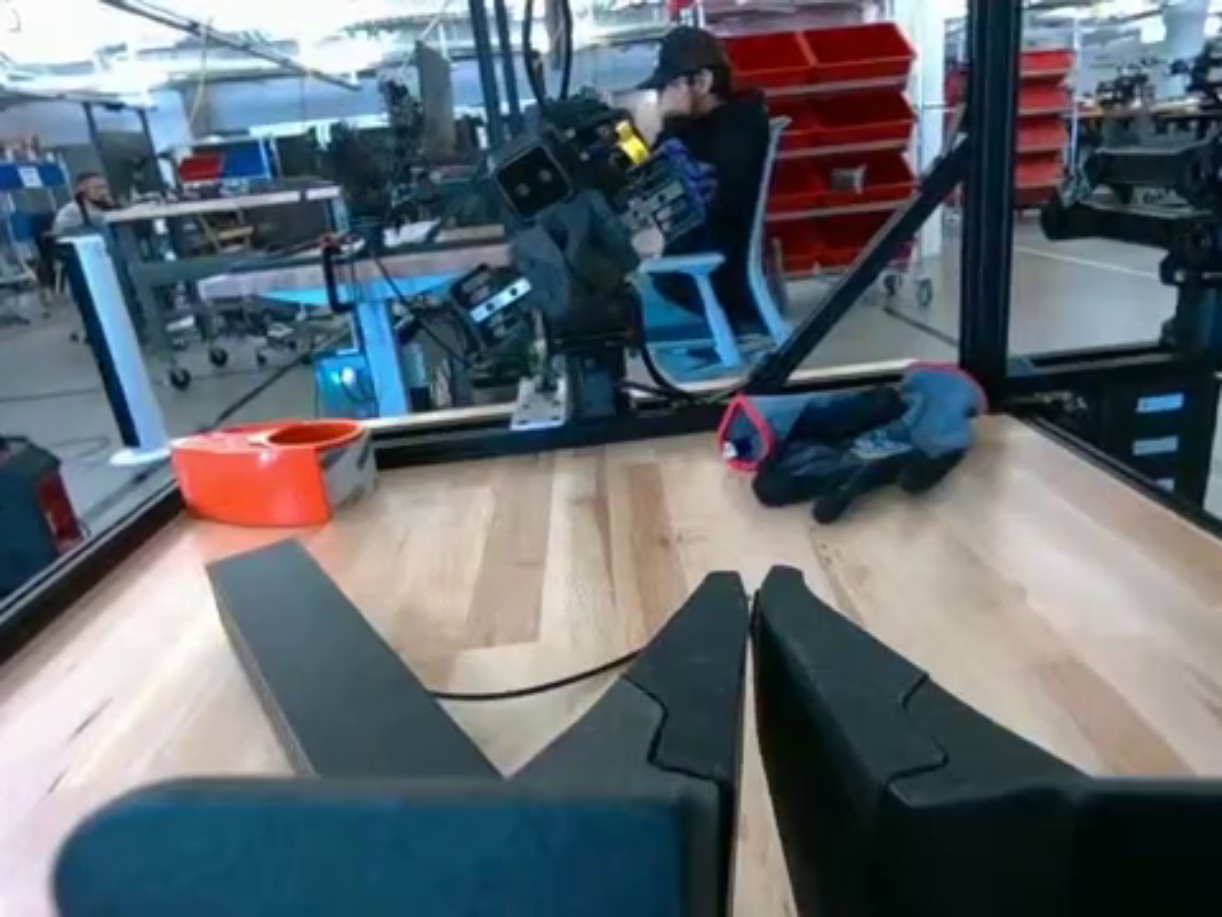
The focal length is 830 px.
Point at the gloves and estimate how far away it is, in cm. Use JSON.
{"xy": [859, 439], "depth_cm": 65.8}
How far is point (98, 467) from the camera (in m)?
3.386
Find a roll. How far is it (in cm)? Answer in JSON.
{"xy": [273, 469], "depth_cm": 65.2}
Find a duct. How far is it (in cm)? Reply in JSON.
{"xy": [339, 668], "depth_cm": 35.5}
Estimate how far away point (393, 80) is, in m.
2.646
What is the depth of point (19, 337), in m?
4.474
